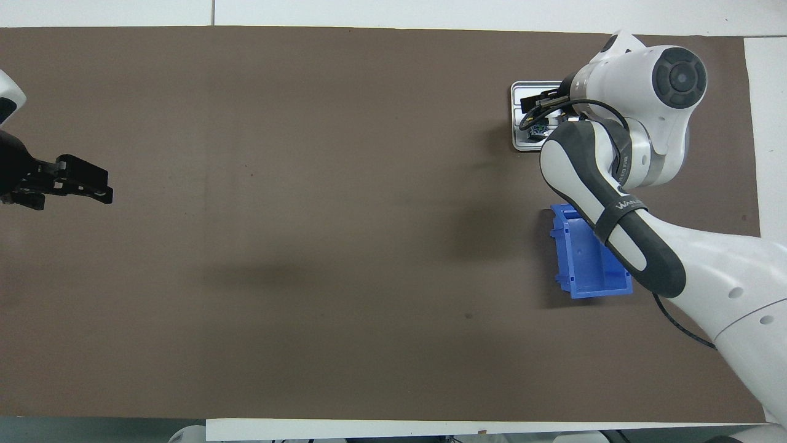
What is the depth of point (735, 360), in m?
0.393
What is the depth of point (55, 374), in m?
0.818
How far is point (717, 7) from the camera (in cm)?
89.8
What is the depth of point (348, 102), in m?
0.877
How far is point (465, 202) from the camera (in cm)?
85.5
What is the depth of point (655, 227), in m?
0.439
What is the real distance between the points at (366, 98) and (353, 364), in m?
0.542
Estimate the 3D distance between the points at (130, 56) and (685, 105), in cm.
99.5
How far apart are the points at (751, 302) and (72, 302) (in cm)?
106.8
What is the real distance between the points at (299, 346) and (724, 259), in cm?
69.6
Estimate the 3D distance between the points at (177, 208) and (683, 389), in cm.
106.1
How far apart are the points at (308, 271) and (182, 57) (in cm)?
51.7
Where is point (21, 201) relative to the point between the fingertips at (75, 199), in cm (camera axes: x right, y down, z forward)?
-4.3, 0.5, -3.2
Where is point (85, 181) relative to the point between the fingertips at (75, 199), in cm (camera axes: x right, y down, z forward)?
6.9, -1.5, -7.8
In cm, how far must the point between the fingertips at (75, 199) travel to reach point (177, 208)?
29.5
